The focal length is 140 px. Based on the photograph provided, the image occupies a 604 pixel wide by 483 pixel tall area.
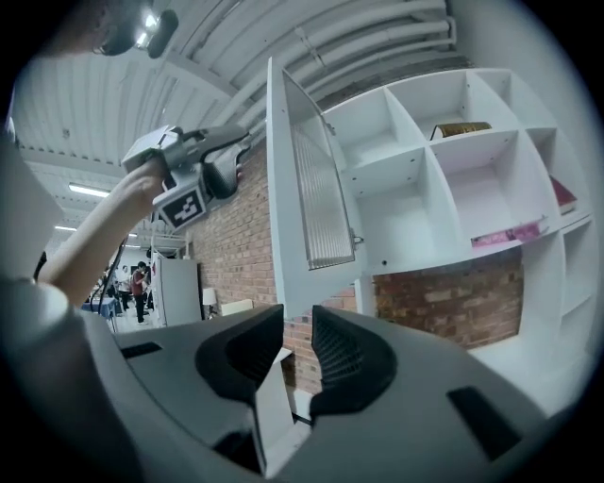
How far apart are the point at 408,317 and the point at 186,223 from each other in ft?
2.67

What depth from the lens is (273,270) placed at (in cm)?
97.6

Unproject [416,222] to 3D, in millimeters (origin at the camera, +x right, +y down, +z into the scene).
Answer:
(456, -60, 466)

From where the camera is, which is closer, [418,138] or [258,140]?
[418,138]

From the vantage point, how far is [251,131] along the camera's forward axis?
3.586 feet

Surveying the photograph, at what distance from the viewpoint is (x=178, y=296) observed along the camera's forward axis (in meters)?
1.44

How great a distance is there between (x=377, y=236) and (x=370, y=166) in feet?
0.96

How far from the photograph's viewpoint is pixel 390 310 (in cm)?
55.0

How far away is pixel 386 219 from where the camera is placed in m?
0.54

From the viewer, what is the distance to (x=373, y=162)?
0.36 meters

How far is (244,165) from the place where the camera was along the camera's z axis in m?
1.35

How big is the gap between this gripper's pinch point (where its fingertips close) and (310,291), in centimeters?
7.2

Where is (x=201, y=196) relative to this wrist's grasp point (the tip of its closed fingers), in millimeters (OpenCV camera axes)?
(-113, -103, 45)

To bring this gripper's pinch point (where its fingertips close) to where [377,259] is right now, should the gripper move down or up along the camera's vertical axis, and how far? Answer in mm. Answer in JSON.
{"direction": "down", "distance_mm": 39}

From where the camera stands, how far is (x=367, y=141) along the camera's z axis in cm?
59.0

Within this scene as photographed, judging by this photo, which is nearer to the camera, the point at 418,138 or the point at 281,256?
the point at 281,256

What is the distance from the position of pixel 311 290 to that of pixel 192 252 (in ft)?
8.82

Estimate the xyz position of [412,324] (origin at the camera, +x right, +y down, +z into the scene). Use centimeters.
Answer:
(50.7, 39.3, 48.2)

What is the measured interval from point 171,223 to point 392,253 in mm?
650

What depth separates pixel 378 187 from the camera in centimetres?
51.1

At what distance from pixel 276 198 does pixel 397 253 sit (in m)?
0.55

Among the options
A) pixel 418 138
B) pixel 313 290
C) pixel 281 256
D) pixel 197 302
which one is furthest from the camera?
pixel 197 302

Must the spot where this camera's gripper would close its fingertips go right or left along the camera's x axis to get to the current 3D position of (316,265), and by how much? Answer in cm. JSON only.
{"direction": "right", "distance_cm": 3.1}

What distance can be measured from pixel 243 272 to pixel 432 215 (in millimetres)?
1297

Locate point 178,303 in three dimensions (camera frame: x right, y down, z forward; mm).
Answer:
(-1549, 846, 1414)

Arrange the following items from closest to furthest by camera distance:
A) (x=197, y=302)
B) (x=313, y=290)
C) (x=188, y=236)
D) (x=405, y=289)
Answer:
1. (x=313, y=290)
2. (x=405, y=289)
3. (x=197, y=302)
4. (x=188, y=236)

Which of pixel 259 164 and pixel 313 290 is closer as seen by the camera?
pixel 313 290
